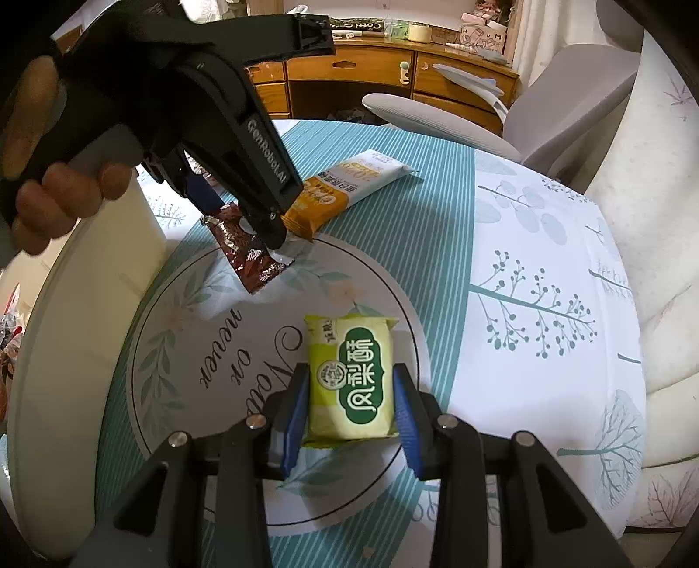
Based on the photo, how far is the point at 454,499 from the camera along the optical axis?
47mm

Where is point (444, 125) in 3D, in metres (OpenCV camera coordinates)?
(0.120, -0.226, 0.274)

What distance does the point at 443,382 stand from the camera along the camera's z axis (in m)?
0.139

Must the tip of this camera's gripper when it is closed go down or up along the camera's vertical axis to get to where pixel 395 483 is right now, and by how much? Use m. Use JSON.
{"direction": "down", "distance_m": 0.057}

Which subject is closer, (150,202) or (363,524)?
(363,524)

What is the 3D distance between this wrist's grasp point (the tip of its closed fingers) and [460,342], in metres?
0.069

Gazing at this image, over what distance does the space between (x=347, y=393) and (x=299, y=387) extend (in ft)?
0.070

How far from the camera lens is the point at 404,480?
11.3 cm

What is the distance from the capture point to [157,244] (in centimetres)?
17.1

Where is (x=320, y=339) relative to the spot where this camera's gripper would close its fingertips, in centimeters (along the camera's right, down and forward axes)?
(-1.5, -1.8, -0.5)

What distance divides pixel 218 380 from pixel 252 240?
0.095 m

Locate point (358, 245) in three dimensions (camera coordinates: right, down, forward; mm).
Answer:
(5, -39, 186)

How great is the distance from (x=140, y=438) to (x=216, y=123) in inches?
7.14

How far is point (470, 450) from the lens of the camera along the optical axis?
6.3 cm

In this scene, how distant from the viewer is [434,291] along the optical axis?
0.167 meters

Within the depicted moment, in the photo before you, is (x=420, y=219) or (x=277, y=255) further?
(x=420, y=219)

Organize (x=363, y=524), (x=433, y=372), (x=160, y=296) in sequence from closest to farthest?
(x=363, y=524) → (x=433, y=372) → (x=160, y=296)

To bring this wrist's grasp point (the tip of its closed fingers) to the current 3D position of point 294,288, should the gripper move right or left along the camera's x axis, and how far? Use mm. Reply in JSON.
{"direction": "left", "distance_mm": 37}

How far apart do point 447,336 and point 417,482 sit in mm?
86

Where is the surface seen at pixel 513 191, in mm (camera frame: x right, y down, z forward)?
(171, -116, 227)

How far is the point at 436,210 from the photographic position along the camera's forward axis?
205 mm

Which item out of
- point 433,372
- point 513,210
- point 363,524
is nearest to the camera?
point 363,524

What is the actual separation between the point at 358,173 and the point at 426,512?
23.7cm

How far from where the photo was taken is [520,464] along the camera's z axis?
5.4cm

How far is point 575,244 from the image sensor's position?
0.636ft

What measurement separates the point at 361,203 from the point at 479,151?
0.189 metres

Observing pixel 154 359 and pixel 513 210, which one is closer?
pixel 154 359
